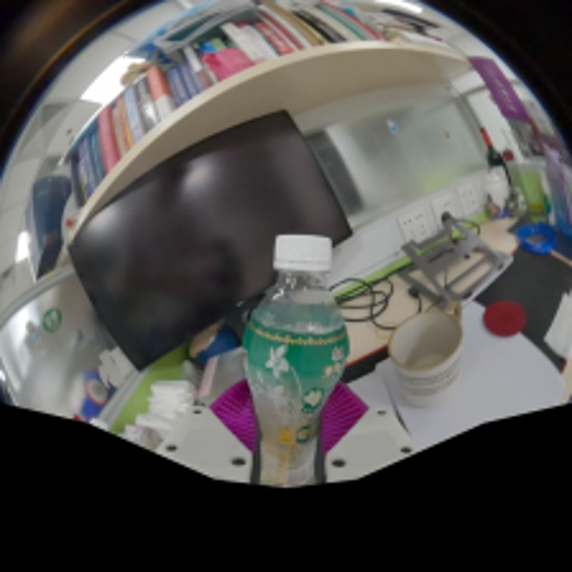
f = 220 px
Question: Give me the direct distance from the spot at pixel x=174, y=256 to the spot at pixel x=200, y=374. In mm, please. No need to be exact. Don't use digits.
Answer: three hundred seven millimetres

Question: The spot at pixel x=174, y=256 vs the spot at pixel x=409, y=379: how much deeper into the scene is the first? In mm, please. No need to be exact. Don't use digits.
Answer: one hundred eighty millimetres

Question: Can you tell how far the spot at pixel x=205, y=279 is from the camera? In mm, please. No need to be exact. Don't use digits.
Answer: three hundred ninety-one millimetres

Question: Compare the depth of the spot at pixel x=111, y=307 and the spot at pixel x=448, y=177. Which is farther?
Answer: the spot at pixel x=448, y=177

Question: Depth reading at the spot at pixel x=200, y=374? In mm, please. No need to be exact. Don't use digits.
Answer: five hundred millimetres

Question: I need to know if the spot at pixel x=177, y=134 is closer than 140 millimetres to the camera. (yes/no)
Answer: no

